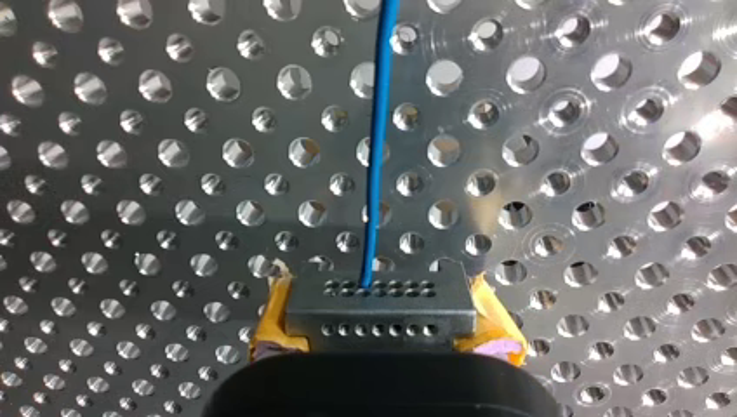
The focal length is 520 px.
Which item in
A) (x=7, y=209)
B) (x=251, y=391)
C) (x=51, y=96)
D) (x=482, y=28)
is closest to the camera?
(x=251, y=391)

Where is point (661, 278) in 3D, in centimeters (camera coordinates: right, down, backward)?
(8.6, 1.7, -15.6)

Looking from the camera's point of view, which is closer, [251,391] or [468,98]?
[251,391]

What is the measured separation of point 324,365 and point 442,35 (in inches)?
3.47

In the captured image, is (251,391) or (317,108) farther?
(317,108)

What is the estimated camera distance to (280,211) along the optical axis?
6.35 inches

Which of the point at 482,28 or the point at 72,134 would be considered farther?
the point at 72,134

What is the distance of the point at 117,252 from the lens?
0.18 metres

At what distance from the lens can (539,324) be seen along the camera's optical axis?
0.17 metres

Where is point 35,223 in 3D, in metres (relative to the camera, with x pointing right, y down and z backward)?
(-0.113, 0.000, -0.177)

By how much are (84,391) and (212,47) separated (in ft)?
0.53

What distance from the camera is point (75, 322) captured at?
19.8 cm

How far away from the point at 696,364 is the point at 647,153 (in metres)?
0.08

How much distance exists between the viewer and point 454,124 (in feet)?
0.46

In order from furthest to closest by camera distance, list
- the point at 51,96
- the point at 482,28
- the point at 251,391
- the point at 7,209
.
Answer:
the point at 7,209, the point at 51,96, the point at 482,28, the point at 251,391

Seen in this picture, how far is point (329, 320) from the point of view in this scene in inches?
4.34

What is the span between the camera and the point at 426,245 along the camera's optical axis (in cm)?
16.1

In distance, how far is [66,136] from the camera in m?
0.16

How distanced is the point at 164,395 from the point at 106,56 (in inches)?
5.29

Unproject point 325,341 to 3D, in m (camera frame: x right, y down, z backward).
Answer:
(-0.010, 0.026, -0.113)

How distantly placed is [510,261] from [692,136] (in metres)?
0.06

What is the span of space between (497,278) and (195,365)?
11.9 centimetres

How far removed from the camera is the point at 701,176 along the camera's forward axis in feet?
0.45
